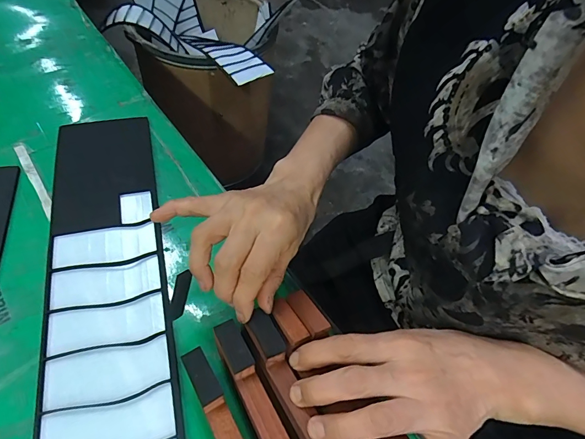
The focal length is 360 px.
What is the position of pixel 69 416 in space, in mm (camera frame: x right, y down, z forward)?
(-158, 138, 250)

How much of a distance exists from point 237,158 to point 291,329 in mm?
939

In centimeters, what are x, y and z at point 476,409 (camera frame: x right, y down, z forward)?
(11.0, 11.4, 23.3)

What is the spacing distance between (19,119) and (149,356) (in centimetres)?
31.8

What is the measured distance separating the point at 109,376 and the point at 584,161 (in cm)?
33.0

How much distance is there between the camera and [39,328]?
0.916ft

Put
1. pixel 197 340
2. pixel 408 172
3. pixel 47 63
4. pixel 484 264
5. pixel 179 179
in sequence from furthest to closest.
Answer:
pixel 47 63, pixel 179 179, pixel 197 340, pixel 408 172, pixel 484 264

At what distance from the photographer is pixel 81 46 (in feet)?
1.58

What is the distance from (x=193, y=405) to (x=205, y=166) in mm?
236

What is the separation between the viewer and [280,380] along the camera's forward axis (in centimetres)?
24.4

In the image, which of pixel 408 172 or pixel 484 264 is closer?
pixel 484 264

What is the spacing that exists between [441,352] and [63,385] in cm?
26.6

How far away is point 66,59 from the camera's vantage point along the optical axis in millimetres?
464

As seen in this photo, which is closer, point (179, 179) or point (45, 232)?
point (45, 232)

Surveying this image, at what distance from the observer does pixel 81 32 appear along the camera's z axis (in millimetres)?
500

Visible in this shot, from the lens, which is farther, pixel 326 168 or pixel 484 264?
pixel 326 168

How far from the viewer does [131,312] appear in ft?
0.98

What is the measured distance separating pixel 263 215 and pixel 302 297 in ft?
0.25

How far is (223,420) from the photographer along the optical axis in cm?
22.9

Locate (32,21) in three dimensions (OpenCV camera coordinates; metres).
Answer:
(-0.397, -0.302, 0.515)

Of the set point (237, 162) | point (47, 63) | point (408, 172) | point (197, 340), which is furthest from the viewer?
point (237, 162)

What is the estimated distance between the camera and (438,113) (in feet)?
0.78

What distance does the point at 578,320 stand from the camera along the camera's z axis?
0.20 metres
